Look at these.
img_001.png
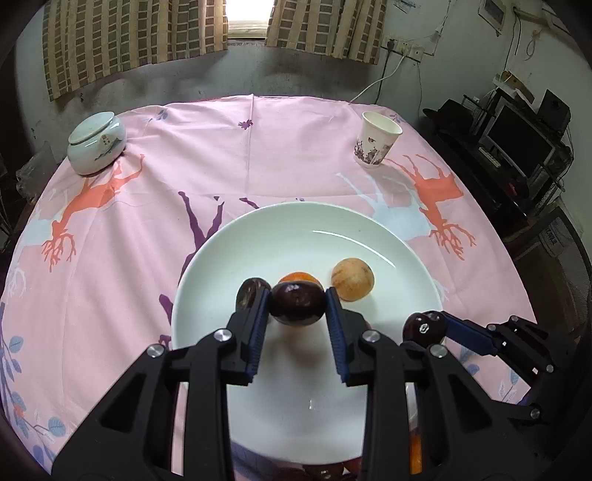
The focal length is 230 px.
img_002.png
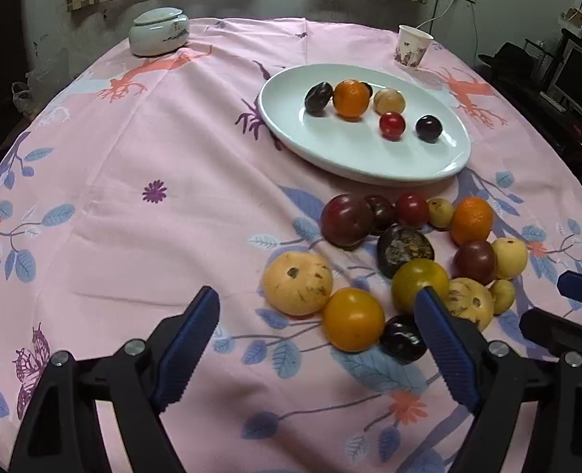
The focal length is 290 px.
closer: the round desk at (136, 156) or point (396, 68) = round desk at (136, 156)
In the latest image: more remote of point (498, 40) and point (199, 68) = point (498, 40)
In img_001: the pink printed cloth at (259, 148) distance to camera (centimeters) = 35.9
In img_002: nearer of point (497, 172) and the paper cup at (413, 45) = point (497, 172)
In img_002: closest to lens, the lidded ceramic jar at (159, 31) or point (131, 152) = point (131, 152)
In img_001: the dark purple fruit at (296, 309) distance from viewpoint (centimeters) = 11.2
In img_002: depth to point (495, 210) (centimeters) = 26.3
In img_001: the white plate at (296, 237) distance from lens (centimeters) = 24.7
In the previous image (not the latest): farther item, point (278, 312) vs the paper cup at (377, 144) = paper cup at (377, 144)
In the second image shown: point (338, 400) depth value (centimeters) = 15.3
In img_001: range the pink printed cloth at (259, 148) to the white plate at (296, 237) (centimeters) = 19.5
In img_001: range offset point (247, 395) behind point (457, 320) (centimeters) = 2.7
